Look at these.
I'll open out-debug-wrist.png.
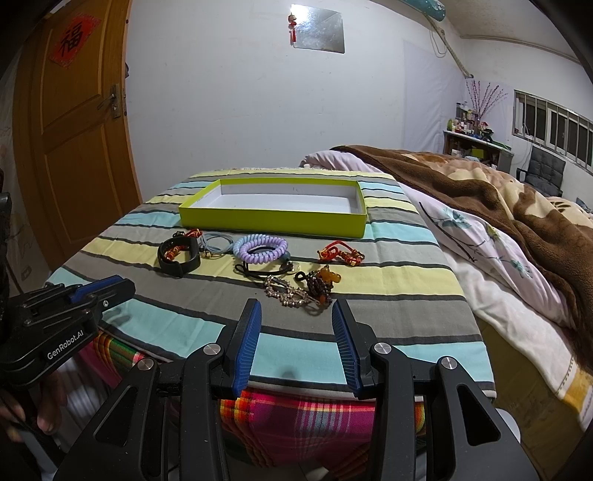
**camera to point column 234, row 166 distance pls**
139.8 centimetres.

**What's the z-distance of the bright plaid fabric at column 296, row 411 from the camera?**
11.8 centimetres.

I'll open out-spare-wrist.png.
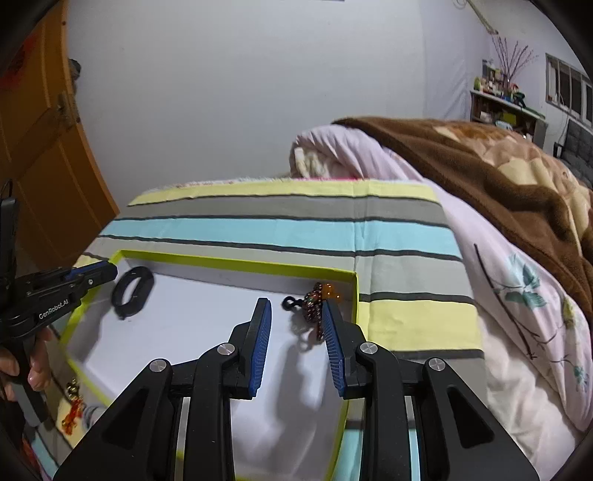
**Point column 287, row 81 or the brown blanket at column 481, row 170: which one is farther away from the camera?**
Point column 287, row 81.

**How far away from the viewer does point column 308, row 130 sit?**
58.4 centimetres.

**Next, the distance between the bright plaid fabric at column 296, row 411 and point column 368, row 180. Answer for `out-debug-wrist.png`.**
50.9 centimetres.

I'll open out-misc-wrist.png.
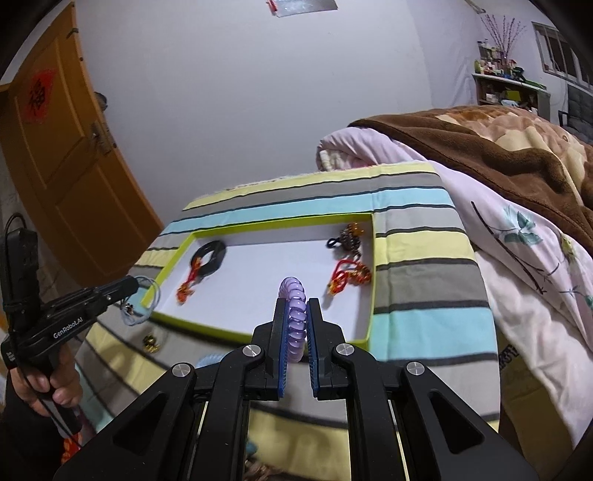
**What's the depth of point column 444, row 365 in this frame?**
13.0 centimetres.

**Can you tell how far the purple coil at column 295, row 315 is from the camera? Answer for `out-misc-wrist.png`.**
11.3 centimetres.

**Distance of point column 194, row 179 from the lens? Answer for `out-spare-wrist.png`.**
118.6 centimetres.

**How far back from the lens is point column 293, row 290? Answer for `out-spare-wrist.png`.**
18.7 centimetres.

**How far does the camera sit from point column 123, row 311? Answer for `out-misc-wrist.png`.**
18.2 centimetres.

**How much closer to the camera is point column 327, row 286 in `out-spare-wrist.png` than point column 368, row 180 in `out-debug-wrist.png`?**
35.2 centimetres.

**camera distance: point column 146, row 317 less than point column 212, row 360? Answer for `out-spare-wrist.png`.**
No.

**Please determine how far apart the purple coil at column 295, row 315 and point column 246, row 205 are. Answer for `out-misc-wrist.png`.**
35.5 centimetres.

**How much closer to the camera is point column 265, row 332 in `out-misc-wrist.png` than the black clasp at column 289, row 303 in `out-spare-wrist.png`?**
9.6 centimetres.

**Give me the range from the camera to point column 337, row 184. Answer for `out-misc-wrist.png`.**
38.7 centimetres.

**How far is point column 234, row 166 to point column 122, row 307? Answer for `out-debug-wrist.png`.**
137.2 centimetres.

